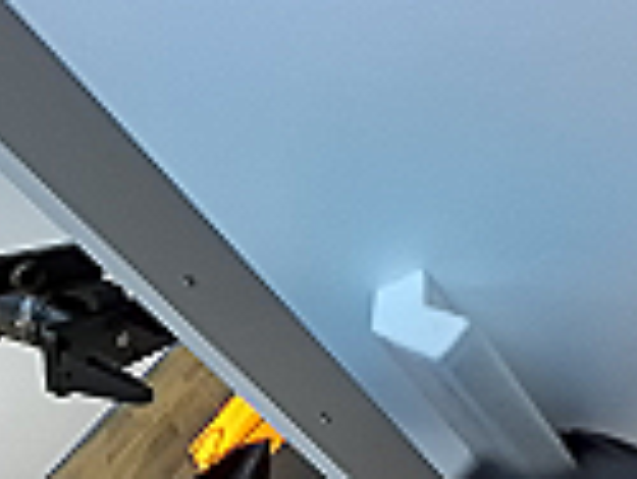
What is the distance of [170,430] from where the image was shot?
7.961 ft

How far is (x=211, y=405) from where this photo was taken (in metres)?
2.371

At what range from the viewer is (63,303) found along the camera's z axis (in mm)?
338

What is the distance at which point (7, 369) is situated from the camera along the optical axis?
2023mm

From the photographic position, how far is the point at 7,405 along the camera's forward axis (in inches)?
80.88

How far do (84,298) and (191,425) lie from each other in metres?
2.260

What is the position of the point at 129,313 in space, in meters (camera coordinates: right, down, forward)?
(-0.143, 0.056, 0.347)

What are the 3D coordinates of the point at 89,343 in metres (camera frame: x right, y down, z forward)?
(-0.162, 0.074, 0.324)

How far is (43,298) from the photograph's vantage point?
33.8 cm

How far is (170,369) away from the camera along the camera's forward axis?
10.019 ft

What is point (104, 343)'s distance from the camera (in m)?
0.332

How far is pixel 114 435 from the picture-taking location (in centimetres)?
283.2

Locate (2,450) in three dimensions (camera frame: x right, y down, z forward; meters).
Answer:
(-1.434, 0.964, 2.091)

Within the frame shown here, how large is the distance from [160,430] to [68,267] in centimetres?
248.3
